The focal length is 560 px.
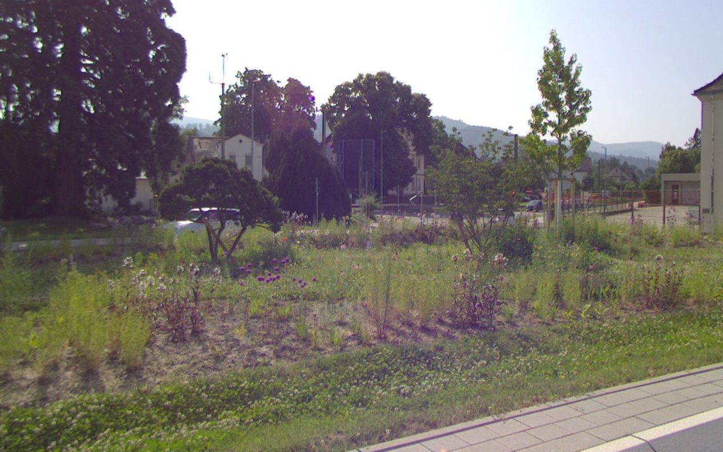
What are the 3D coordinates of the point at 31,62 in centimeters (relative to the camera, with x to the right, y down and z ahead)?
(-1802, -859, 2991)

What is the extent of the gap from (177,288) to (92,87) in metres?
27.8

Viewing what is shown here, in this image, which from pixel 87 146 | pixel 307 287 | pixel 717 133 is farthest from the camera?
pixel 717 133

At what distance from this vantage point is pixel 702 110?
35.7 m

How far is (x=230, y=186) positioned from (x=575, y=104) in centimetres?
1048

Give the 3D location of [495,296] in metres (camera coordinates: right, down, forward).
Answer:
(1.87, 0.94, 7.97)

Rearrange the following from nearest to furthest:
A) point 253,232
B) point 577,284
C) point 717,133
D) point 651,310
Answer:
1. point 651,310
2. point 577,284
3. point 253,232
4. point 717,133

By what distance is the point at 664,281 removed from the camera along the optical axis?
7885 millimetres

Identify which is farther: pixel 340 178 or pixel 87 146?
pixel 340 178

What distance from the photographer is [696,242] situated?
16687 mm

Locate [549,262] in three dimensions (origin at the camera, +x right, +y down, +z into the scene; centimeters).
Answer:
(284, 52, 862)

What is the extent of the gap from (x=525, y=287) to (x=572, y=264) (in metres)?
1.15

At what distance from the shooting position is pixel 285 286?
8086 millimetres

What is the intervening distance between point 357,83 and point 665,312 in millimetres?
72982

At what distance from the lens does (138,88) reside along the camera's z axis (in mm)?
34084

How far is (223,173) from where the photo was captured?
11.9 m

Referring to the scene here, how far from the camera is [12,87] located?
110 feet

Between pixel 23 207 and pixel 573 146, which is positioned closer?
pixel 573 146

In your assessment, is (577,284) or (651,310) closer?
(651,310)

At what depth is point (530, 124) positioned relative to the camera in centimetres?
1727

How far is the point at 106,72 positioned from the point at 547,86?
26.4m

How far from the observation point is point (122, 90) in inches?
1305

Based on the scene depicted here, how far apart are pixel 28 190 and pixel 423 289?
3503cm
